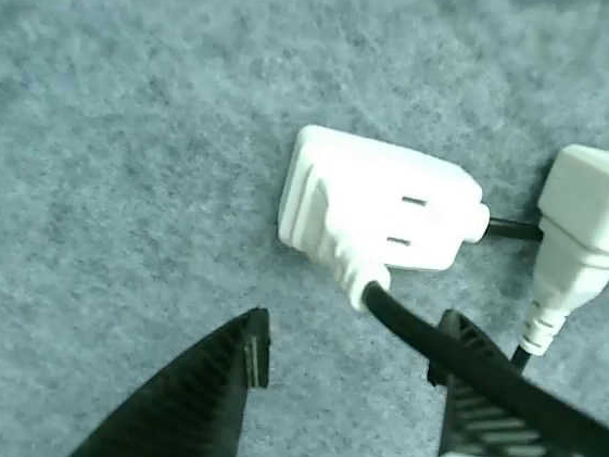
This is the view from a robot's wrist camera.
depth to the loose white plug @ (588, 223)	4.8 in
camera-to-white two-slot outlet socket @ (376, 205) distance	4.9 in
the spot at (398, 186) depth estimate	4.9 in
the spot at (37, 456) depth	7.1 in
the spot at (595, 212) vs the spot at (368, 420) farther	the spot at (368, 420)
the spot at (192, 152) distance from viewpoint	5.4 in
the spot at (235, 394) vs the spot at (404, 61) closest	the spot at (235, 394)
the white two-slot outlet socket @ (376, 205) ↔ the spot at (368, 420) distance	3.6 in
